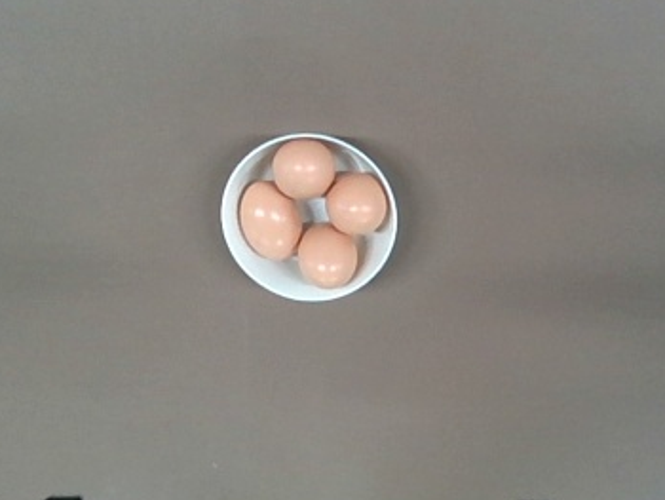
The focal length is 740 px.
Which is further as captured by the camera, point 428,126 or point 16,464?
point 16,464

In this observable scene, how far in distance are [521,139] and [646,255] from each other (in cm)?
13.1

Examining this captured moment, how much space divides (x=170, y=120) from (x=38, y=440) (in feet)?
1.017

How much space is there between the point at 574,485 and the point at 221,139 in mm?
405

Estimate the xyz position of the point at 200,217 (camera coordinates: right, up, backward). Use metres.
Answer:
(-0.098, 0.024, -0.555)

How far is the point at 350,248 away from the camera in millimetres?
509

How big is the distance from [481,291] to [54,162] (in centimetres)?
33.3

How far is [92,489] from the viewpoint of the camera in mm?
653

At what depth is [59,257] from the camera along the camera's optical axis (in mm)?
576

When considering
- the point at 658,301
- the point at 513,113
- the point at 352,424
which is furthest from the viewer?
the point at 352,424

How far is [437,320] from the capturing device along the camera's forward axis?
567mm

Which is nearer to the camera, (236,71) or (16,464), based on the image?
(236,71)

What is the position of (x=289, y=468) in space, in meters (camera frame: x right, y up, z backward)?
(-0.036, -0.187, -0.629)

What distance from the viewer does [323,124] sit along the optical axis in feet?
1.711

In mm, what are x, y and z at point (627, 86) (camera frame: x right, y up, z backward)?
(202, 111, -494)

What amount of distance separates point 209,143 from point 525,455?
357mm

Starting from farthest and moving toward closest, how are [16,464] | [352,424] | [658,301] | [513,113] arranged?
[16,464] → [352,424] → [658,301] → [513,113]

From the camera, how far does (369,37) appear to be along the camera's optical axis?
49.7cm

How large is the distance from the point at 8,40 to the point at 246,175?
19.3 cm

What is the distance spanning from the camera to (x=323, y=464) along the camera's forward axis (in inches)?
24.58

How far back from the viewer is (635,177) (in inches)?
20.29

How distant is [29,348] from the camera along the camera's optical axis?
1.992 ft
